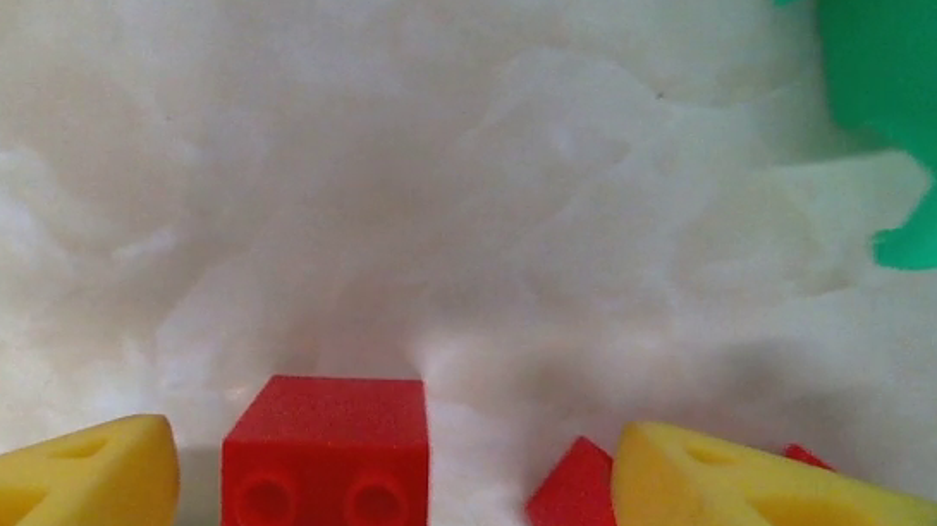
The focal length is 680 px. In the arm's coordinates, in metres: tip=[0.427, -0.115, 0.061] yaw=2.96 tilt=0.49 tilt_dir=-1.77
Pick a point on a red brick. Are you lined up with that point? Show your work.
Red brick: at (327, 485)
Spot straight below the gripper: (394, 438)
Error right in the picture ≈ -0.010 m
Error up in the picture ≈ -0.006 m
Picture right, in the arm's axes = (cos(yaw), sin(yaw)) = (cos(2.96), sin(2.96)) = (-0.984, 0.181)
Picture up, in the arm's axes = (-sin(yaw), cos(yaw)) = (-0.181, -0.984)
Move = error right × picture right + error up × picture up = -0.010 × (-0.984, 0.181) + (-0.006) × (-0.181, -0.984) = (0.011, 0.004) m
Target = tip + move = (0.427, -0.115) + (0.011, 0.004) = (0.438, -0.111) m
Length of the move = √(0.011² + 0.004²) = 0.012 m
Lined up (within 0.02 m)? 0.012 < 0.02, so yes
